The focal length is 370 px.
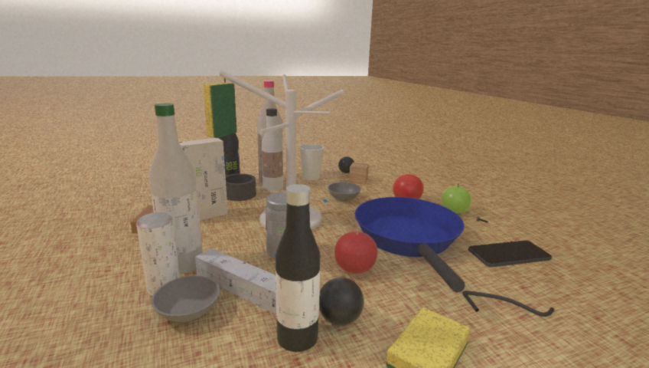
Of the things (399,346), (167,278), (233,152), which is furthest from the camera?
(233,152)

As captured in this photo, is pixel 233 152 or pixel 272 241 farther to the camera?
pixel 233 152

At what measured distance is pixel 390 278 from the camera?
0.689 metres

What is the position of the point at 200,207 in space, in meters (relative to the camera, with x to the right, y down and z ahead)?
(-0.292, 0.055, 0.882)

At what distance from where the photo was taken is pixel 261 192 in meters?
1.078

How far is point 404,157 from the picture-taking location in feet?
4.800

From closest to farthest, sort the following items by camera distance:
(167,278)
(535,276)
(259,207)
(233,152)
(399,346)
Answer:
(399,346) → (167,278) → (535,276) → (259,207) → (233,152)

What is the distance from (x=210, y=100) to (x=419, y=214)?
55.4 centimetres

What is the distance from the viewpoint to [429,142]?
5.591ft

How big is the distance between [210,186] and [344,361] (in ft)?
1.749

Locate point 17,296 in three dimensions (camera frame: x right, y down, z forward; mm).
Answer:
(-503, 184, 613)

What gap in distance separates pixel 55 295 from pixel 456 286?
2.122 feet

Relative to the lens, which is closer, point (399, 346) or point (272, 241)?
point (399, 346)

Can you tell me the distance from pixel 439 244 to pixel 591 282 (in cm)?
28.1

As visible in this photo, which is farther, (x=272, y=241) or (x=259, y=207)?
(x=259, y=207)

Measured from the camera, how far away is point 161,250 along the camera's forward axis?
0.591m

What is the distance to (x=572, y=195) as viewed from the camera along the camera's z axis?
1125mm

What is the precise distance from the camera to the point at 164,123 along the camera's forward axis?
2.010 feet

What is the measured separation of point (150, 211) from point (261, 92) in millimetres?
380

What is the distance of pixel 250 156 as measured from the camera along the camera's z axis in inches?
56.03

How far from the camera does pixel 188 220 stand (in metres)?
0.662

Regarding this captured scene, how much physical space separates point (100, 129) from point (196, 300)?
1.520 metres

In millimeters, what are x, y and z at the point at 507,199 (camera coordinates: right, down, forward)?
(525, 45, 1075)
